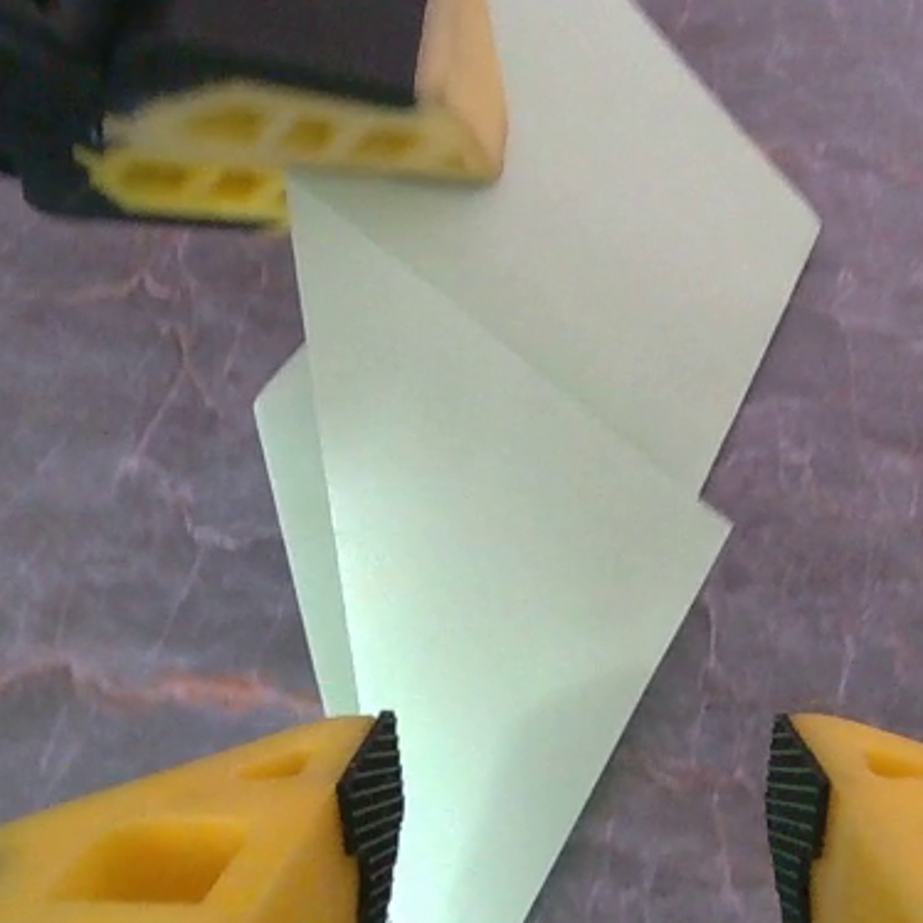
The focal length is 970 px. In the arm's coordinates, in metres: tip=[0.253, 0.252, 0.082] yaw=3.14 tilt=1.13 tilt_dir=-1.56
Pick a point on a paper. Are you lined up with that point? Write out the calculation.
Paper: pixel (499, 418)
Spot straight below the gripper: (595, 911)
Error right in the picture ~ -0.014 m
Error up in the picture ~ 0.066 m
Picture right, in the arm's axes = (cos(yaw), sin(yaw)) = (cos(3.14), sin(3.14)) = (-1.000, 0.002)
Picture up, in the arm's axes = (-sin(yaw), cos(yaw)) = (-0.002, -1.000)
Move = error right * picture right + error up * picture up = -0.014 * (-1.000, 0.002) + 0.066 * (-0.002, -1.000) = (0.014, -0.066) m
New position = tip + move = (0.253, 0.252) + (0.014, -0.066) = (0.267, 0.186) m
Distance to move = sqrt(0.014**2 + (-0.066)**2) = 0.067 m
Lined up (within 0.02 m)? 0.067 >= 0.02, so no
